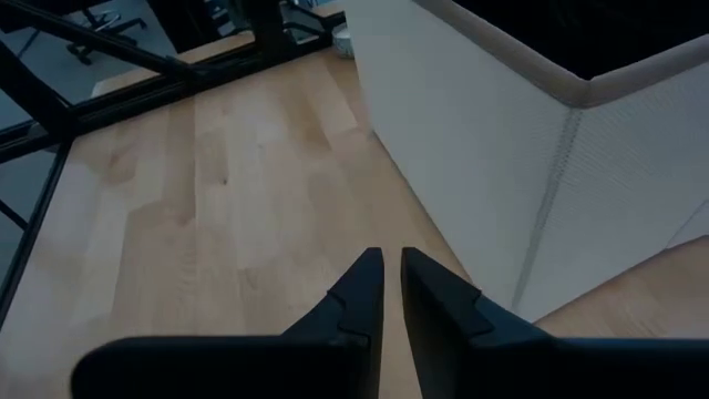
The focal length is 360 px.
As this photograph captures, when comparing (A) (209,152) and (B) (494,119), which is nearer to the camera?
(B) (494,119)

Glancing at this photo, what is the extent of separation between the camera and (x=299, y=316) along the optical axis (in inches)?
12.21

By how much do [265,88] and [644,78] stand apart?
0.537 m

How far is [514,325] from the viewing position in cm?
6.1

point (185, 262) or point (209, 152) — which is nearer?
point (185, 262)

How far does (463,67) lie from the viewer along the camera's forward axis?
0.578 ft

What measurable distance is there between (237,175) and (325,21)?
1.130 ft

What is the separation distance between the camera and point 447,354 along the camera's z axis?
6.8 cm

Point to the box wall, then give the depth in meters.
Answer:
[499, 145], 0.169 meters

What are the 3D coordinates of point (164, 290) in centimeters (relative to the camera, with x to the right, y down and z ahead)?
(-19.0, 8.9, 35.3)

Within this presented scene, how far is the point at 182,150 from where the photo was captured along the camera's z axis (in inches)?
19.91

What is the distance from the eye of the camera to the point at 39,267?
0.408m

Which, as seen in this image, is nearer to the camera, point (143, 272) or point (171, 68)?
point (143, 272)

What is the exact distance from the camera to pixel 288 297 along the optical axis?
1.063ft

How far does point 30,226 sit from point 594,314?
2.071ft

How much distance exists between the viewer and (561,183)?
0.459ft

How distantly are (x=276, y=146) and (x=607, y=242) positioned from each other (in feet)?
1.234

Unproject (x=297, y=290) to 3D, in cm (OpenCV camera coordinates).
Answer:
(-5.4, 8.2, 32.6)
